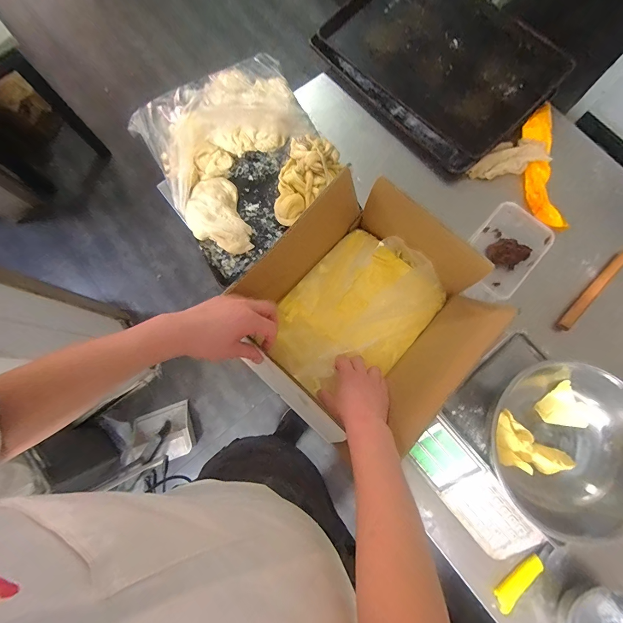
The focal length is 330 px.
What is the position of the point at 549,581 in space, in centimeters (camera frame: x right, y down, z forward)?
(51.4, 58.2, 70.5)

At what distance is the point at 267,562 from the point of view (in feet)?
0.97

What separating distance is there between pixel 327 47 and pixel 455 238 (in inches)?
29.81

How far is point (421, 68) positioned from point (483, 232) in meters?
0.51

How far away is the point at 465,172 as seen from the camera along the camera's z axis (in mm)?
859

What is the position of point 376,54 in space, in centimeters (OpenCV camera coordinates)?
(18.7, -73.7, 93.7)

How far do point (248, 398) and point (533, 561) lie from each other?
1.21 m

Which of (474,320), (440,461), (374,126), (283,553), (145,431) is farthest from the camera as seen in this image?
(145,431)

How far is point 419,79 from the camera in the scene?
92.6 cm

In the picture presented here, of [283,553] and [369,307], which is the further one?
[369,307]

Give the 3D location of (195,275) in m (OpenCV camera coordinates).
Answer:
(-0.626, -0.193, 1.763)

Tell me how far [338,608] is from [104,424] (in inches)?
58.10

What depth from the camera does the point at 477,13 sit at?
927 mm

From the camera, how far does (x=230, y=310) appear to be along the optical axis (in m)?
0.48

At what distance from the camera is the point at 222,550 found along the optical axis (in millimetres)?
269

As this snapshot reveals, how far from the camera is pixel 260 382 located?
1.63 m

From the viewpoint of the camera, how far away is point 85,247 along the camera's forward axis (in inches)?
67.48

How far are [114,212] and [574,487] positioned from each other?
2.12m

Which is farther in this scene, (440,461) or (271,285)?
(440,461)

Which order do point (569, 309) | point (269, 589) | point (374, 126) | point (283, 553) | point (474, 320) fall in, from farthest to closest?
point (374, 126) > point (569, 309) > point (474, 320) > point (283, 553) > point (269, 589)

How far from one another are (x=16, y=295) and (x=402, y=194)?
1.14 metres

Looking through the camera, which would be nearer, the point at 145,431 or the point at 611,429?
the point at 611,429

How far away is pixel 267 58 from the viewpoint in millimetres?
947
